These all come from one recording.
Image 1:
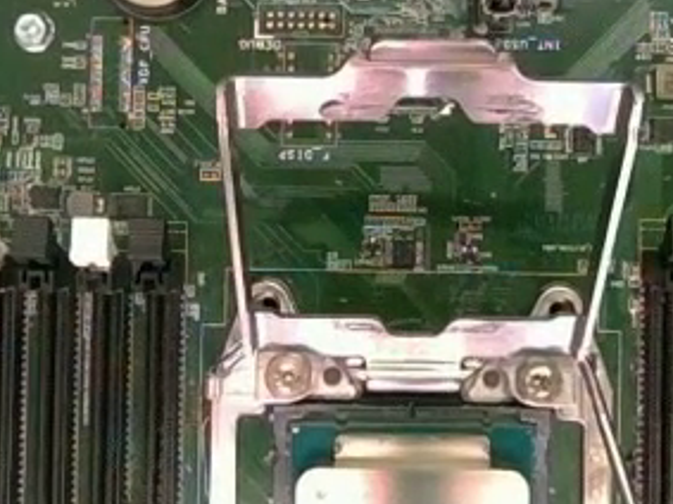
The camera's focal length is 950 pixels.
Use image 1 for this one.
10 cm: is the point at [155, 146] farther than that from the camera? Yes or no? yes
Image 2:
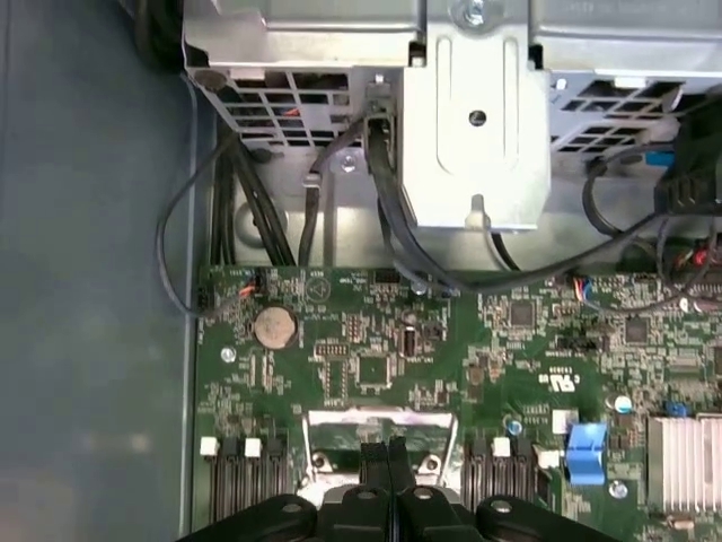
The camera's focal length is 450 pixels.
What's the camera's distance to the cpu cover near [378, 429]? 22.1 cm
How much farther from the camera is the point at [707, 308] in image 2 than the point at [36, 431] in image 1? 4.0 cm
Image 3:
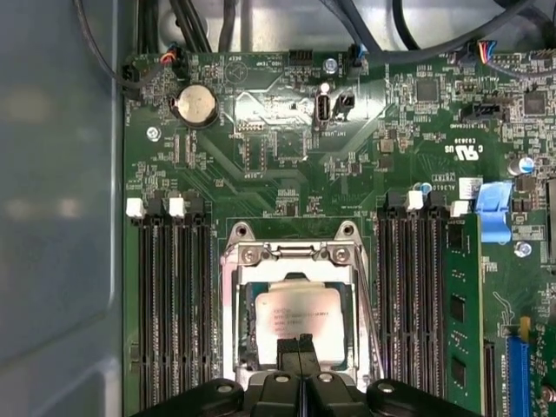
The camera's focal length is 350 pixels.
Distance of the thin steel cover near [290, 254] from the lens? 17.4 cm
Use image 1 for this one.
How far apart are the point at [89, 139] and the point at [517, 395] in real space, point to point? 9.4 cm
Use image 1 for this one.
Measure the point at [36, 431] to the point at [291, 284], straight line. 5.5 cm
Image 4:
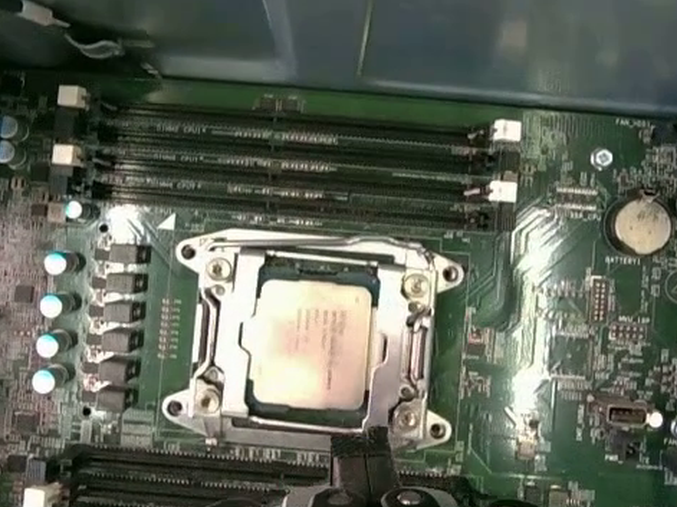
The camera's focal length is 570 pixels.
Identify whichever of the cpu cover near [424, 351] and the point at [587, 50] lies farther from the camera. the cpu cover near [424, 351]
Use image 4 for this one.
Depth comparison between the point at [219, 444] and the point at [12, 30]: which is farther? the point at [219, 444]
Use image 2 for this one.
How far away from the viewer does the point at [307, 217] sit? 24.0 cm
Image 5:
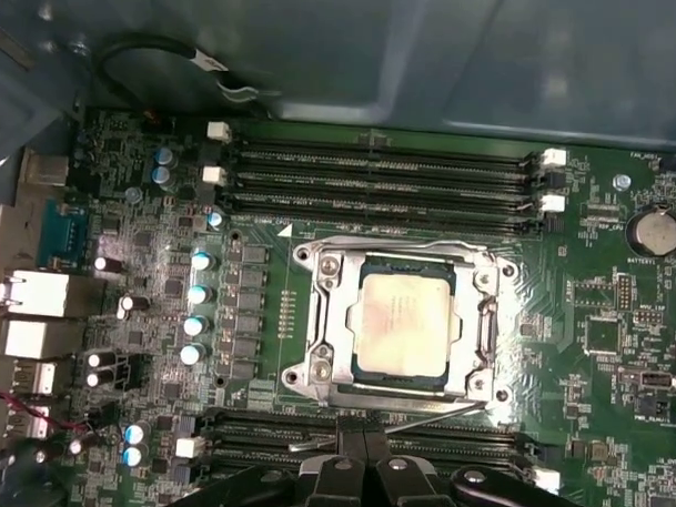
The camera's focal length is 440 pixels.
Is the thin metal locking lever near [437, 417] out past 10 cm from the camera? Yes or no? yes
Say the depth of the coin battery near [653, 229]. 19.9 cm
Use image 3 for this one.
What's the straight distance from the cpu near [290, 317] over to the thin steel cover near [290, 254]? 3.1 cm
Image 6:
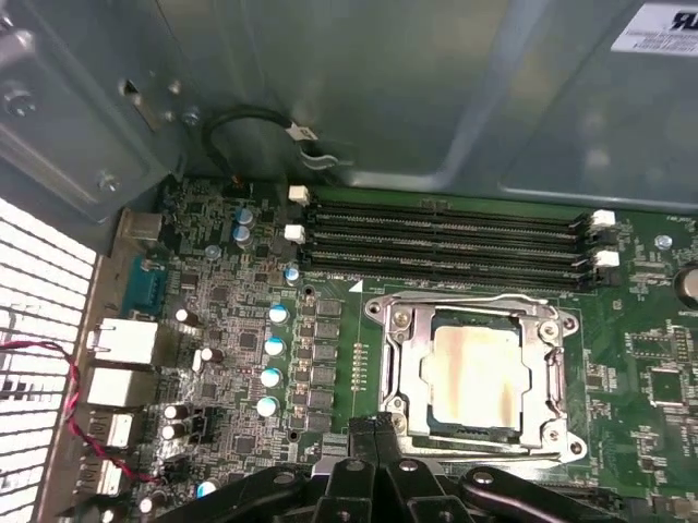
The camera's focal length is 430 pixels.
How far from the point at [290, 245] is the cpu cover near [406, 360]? 7.4 cm
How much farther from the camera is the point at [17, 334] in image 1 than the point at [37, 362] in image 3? 6.0 cm
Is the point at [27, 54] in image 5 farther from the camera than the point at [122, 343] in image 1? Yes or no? no
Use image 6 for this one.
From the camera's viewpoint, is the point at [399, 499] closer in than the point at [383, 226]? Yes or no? yes
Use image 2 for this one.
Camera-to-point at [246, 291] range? 20.3 cm
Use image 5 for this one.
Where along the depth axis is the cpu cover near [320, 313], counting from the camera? 19.5 cm
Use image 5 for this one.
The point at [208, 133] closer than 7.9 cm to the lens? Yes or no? no
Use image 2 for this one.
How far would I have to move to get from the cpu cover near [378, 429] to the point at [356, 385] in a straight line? 2.4 cm
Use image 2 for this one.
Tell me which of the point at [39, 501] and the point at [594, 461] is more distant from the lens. the point at [594, 461]
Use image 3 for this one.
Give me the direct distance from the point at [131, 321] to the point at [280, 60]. 15.8 cm
